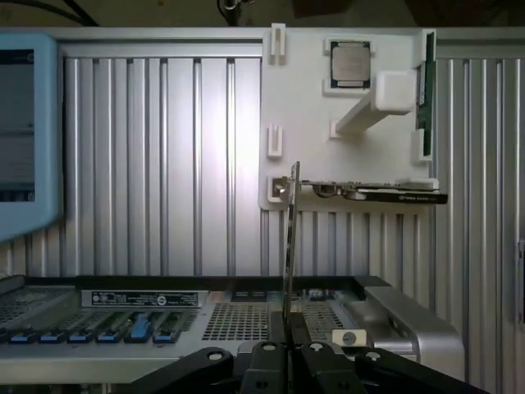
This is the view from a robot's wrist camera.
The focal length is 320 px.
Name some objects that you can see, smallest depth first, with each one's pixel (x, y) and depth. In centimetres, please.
1. white plastic fixture: [392, 93]; 22.9 cm
2. white plastic fixture: [423, 183]; 32.7 cm
3. light blue tablet: [31, 178]; 34.3 cm
4. white plastic fixture: [417, 156]; 35.3 cm
5. white plastic fixture: [278, 41]; 35.4 cm
6. white plastic fixture: [275, 133]; 35.8 cm

